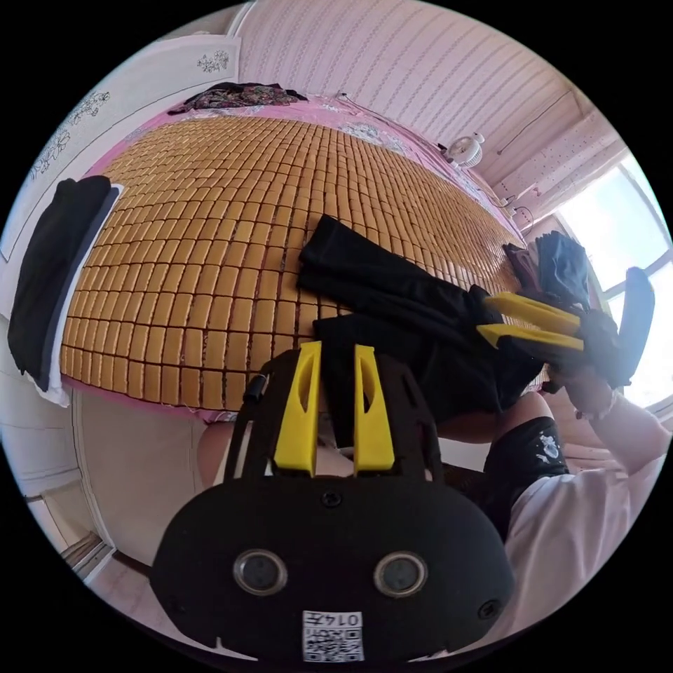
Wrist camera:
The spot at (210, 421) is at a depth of 183 millimeters.
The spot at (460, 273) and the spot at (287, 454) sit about 438 millimeters from each other.
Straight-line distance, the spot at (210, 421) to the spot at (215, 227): 237 millimeters.
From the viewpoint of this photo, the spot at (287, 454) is 61 millimeters away.
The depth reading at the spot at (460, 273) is 351 millimeters.
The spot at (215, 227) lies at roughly 199 millimeters from the camera.
